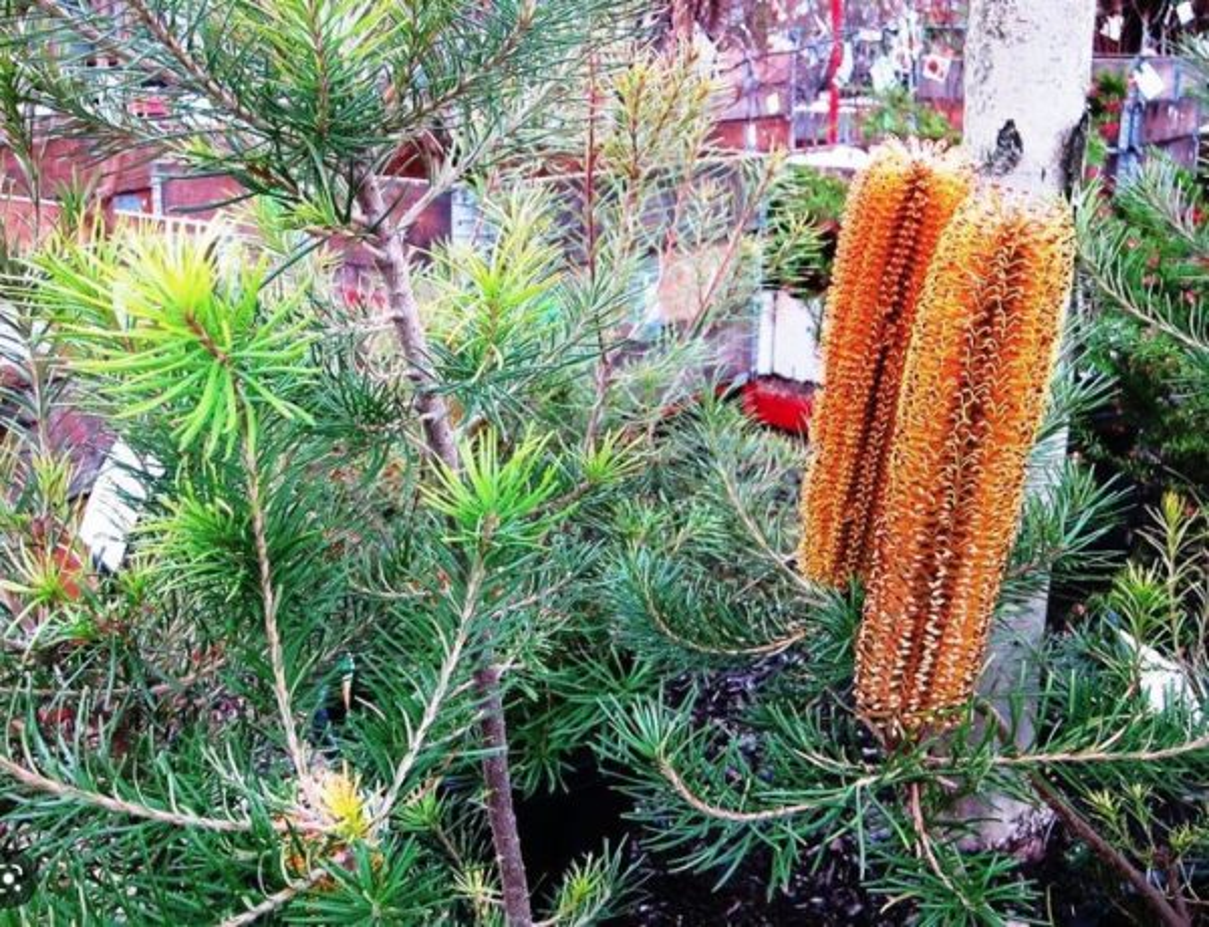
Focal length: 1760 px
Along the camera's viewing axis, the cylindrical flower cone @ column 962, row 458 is 73.3cm out.
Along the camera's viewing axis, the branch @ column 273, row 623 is 64.9cm out.
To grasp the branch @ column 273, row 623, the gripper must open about 0.5cm.
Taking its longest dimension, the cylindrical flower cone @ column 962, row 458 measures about 22.7cm.
